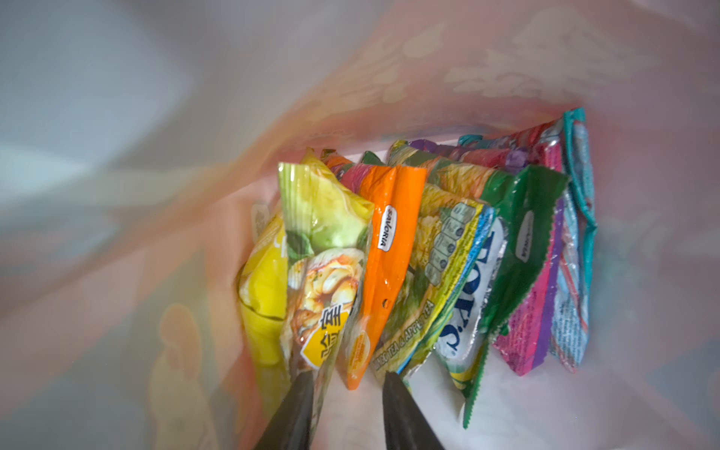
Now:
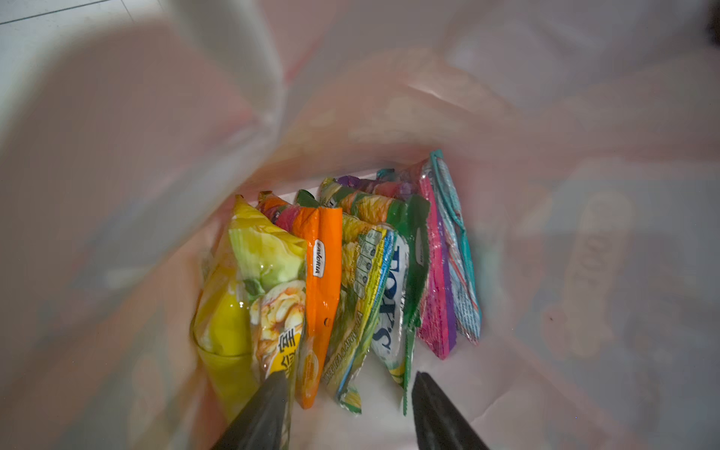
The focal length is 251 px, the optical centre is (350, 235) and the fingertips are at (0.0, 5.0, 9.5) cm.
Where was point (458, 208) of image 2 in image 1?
[590, 195]
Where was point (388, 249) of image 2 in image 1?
[482, 231]
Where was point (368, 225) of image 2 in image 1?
[456, 197]
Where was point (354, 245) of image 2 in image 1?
[433, 220]
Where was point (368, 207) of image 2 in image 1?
[455, 178]
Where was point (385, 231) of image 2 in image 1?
[481, 207]
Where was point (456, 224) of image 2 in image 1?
[583, 218]
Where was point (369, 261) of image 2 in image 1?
[453, 242]
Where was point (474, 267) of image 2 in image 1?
[593, 278]
